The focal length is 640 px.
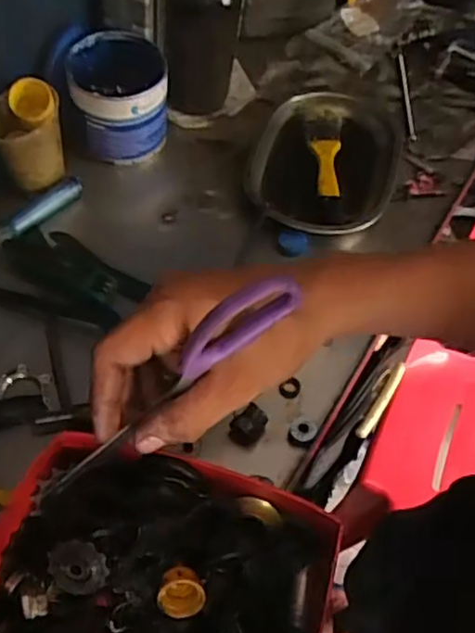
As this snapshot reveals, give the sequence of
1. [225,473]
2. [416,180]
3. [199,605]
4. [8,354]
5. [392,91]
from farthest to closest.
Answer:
[392,91] → [416,180] → [8,354] → [225,473] → [199,605]

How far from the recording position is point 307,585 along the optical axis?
41.1 centimetres

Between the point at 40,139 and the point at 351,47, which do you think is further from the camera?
the point at 351,47

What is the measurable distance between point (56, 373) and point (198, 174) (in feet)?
0.920

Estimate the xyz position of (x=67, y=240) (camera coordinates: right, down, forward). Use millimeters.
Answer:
(-174, -75, 655)

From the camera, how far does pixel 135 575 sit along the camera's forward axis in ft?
1.223

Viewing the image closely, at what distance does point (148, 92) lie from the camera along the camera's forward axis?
2.158ft

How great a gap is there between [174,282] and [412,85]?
2.042ft

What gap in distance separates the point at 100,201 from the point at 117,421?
480 millimetres

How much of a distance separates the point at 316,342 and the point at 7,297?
1.212ft

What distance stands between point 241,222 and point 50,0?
0.291m

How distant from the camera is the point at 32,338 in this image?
60.3cm

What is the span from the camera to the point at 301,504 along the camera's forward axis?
410mm

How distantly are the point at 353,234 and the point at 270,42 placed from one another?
1.140 ft

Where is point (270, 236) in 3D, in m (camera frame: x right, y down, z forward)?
(0.033, -0.080, 0.676)

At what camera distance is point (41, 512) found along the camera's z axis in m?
0.410

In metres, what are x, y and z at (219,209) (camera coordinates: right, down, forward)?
(-0.021, -0.113, 0.712)

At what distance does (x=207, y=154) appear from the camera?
2.487ft

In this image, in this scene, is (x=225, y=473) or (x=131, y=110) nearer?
(x=225, y=473)

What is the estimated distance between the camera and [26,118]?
656 mm

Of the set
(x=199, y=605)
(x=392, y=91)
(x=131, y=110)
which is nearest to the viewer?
(x=199, y=605)

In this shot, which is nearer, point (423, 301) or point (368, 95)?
point (423, 301)

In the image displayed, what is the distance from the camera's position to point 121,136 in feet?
2.257
